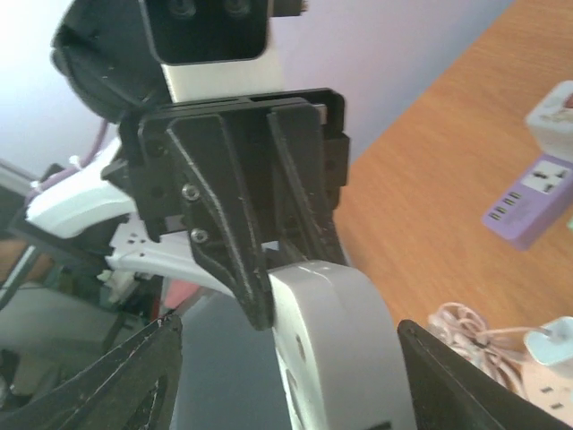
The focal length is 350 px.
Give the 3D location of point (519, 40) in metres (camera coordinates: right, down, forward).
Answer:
(0.364, -0.265, 0.537)

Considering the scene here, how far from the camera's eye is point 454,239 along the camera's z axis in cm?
45.7

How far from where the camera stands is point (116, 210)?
340 millimetres

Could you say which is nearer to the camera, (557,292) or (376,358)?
(376,358)

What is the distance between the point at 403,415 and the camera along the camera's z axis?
61 millimetres

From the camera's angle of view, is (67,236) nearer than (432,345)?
No

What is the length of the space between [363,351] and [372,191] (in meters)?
0.580

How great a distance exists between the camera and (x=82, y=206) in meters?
0.346

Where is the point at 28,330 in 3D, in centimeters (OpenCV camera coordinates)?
(-147.0, 67.6, 200.0)

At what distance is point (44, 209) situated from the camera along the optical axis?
0.365 metres

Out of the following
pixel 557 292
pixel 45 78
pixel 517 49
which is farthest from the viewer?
pixel 45 78

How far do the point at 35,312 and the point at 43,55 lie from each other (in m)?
1.978

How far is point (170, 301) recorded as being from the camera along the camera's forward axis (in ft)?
3.052

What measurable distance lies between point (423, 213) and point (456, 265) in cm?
10.1

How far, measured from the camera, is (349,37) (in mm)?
623

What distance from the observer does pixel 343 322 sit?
0.208 feet

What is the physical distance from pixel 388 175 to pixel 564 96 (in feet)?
0.954

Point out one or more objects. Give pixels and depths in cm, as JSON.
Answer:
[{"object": "block", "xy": [345, 349], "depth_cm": 6.1}]
